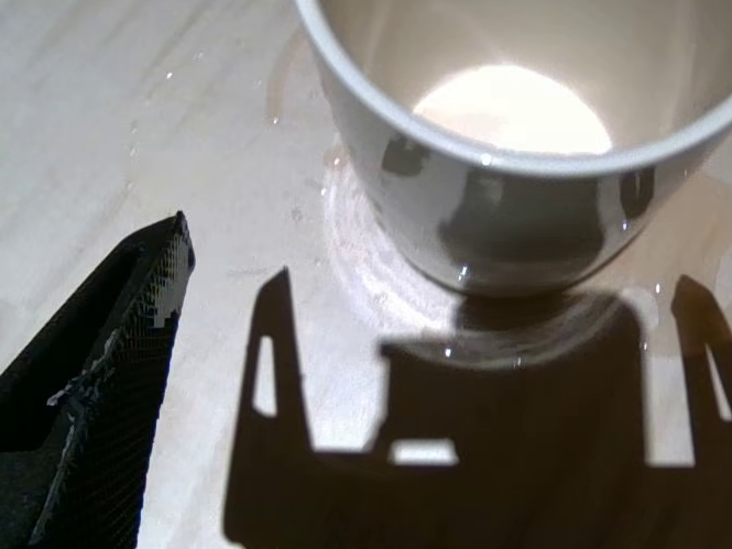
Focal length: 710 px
> How far are the cup seen at (553, 78) and the point at (18, 310) from each other? Reply in plain English.
Best guess: 0.151 m.
> What's the range from the camera to the cup seen at (553, 78)? Reply in plain English.
Its depth is about 0.180 m.
> need distance the point at (456, 419) to the point at (181, 519)
Reply in plain English.
That's roughly 0.070 m.
> Estimate how far from the lens the point at (18, 310) is. Reply in plain English.
Its depth is about 0.191 m.
> How long would a straight line from the point at (59, 250) to the point at (161, 265) be? Reply in plain English.
They're about 0.103 m apart.
